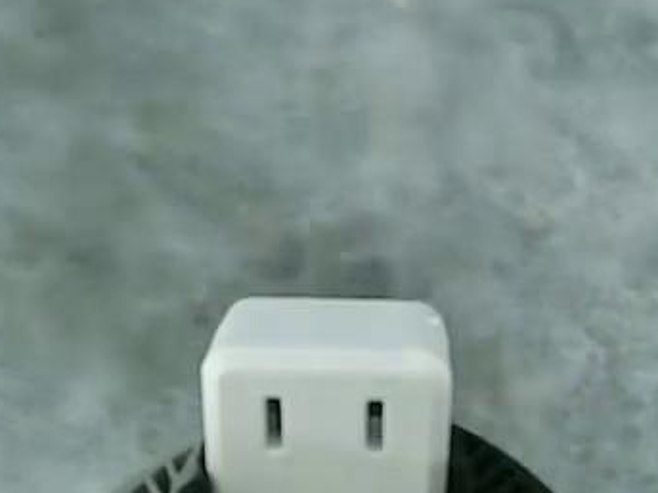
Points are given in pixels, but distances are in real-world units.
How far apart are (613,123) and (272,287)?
0.057 m

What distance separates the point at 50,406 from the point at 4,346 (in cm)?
1.3

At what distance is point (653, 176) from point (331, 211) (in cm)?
4.7

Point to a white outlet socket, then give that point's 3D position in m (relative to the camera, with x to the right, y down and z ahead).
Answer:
(328, 381), at (0.000, 0.017, 0.105)

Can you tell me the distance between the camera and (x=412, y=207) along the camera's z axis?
0.437 ft

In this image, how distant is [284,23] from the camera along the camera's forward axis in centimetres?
12.7

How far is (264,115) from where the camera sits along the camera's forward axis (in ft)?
0.431

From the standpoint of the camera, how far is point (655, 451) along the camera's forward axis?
0.462 ft

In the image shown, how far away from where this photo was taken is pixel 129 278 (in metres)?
0.141

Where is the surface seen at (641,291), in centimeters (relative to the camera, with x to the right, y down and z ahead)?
(4.8, 0.7, 13.3)

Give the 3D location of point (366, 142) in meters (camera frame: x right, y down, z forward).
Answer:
(0.006, -0.016, 0.131)

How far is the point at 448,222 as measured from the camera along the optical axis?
0.438 feet

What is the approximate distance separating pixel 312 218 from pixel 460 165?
24 millimetres

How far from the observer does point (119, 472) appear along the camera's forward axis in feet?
0.496

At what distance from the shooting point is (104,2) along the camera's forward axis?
0.129 metres
